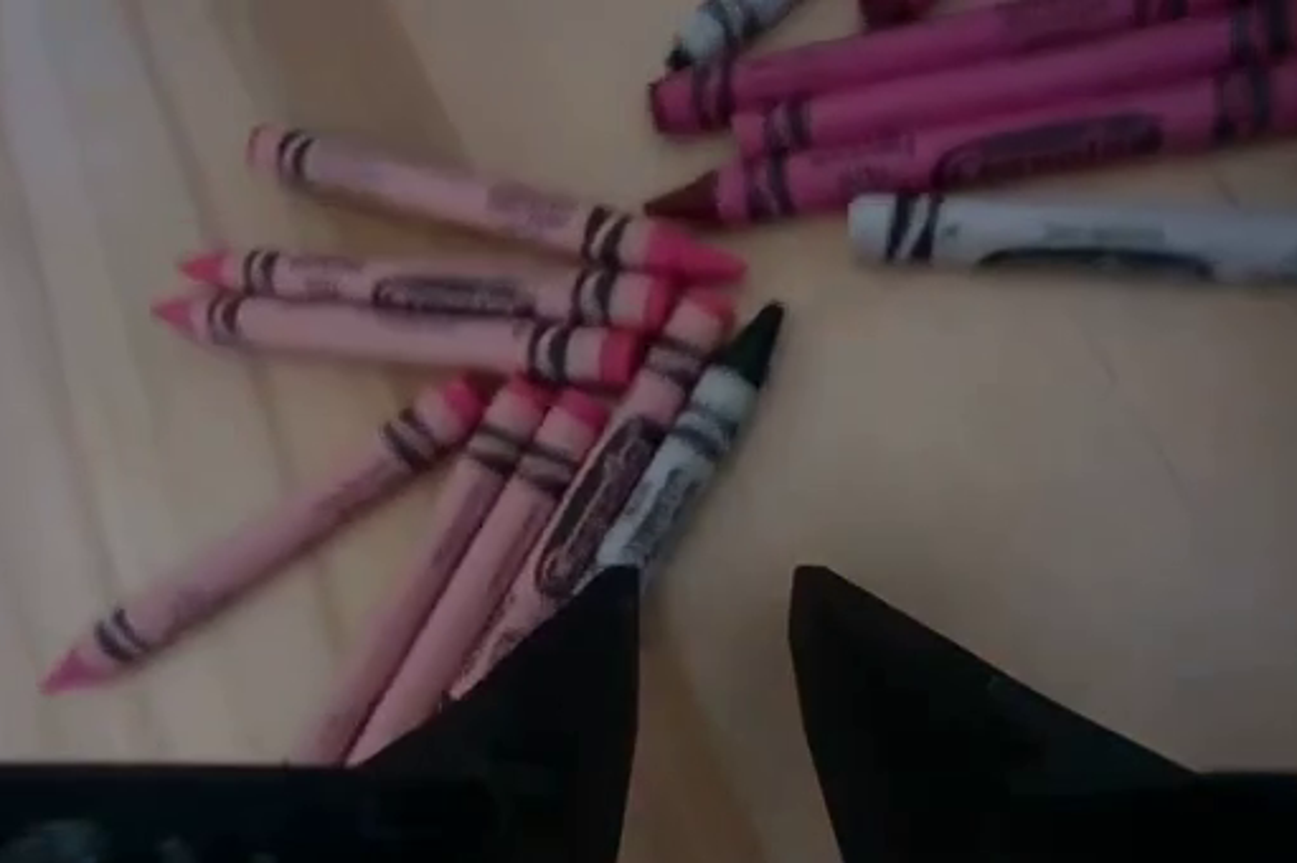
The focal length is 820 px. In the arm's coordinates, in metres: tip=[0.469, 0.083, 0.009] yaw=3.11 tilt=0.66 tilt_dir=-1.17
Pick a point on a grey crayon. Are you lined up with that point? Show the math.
Grey crayon: pixel (678, 475)
Going straight down, the gripper lands at: (736, 609)
Gap right in the image: about -0.006 m
Gap up in the image: about 0.019 m
Image right, in the arm's axes = (cos(yaw), sin(yaw)) = (cos(3.11), sin(3.11)) = (-1.000, 0.032)
Image up, in the arm's axes = (-sin(yaw), cos(yaw)) = (-0.032, -1.000)
Move = gap right * image right + gap up * image up = -0.006 * (-1.000, 0.032) + 0.019 * (-0.032, -1.000) = (0.005, -0.019) m
Goal = tip + move = (0.469, 0.083) + (0.005, -0.019) = (0.474, 0.064) m
Length of the move = sqrt(0.005^2 + (-0.019)^2) = 0.01965 m
Lined up (within 0.02 m)? 0.01965 < 0.02, so yes
